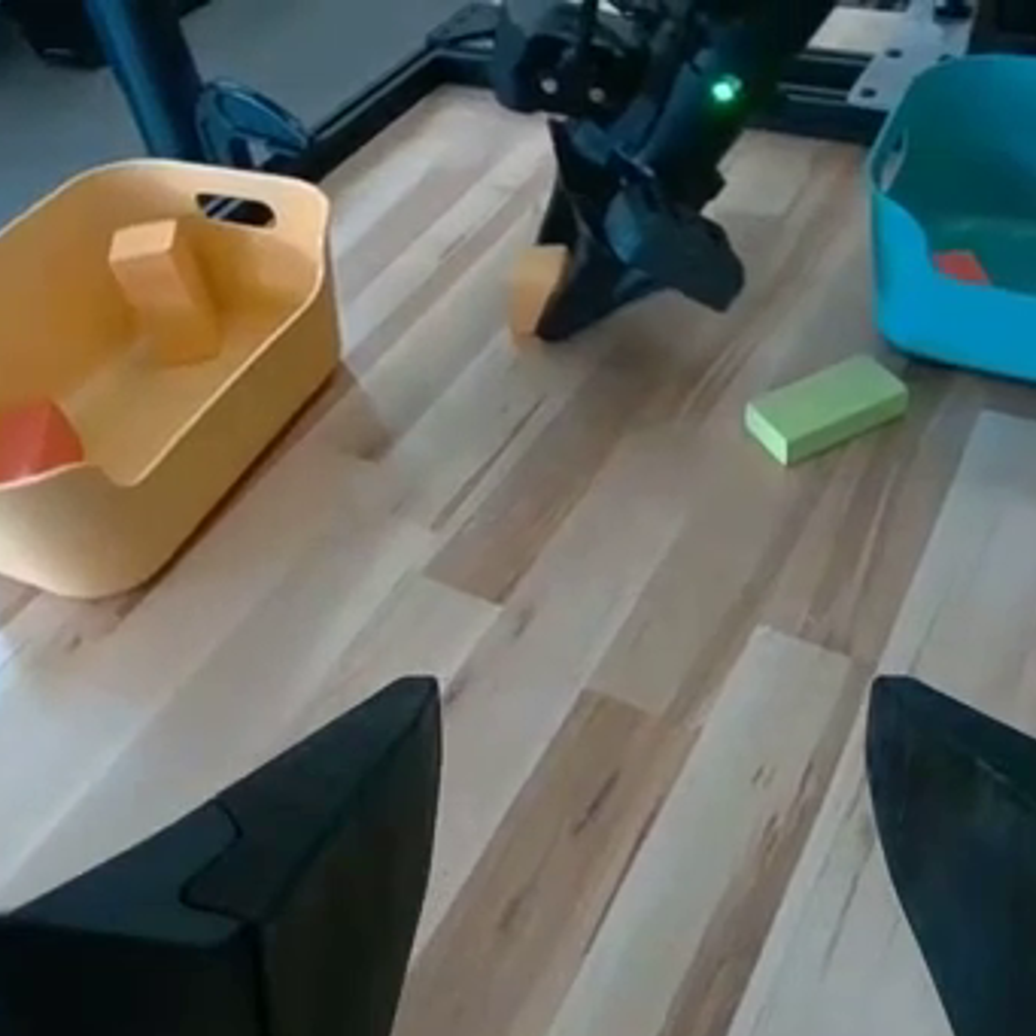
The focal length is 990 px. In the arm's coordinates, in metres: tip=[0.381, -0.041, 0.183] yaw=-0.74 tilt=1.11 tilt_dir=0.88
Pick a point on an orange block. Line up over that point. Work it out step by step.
Orange block: pixel (31, 442)
Where the gripper would land: below the picture
Offset right in the picture ≈ -0.254 m
Offset up in the picture ≈ 0.256 m
Picture right, in the arm's axes = (cos(yaw), sin(yaw)) = (cos(-0.74), sin(-0.74)) = (0.738, -0.674)
Picture up, in the arm's axes = (-sin(yaw), cos(yaw)) = (0.674, 0.738)
Move = offset right × picture right + offset up × picture up = -0.254 × (0.738, -0.674) + 0.256 × (0.674, 0.738) = (-0.015, 0.360) m
Target = tip + move = (0.381, -0.041) + (-0.015, 0.360) = (0.366, 0.319) m
Distance to move = √((-0.015)² + 0.360²) = 0.360 m
Already lined up (within 0.02 m)? 0.360 ≥ 0.02, so no
